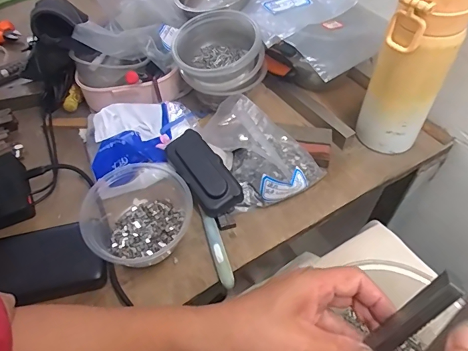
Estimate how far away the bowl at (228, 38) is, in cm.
53.2
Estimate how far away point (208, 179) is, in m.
0.446
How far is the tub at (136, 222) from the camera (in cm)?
43.2
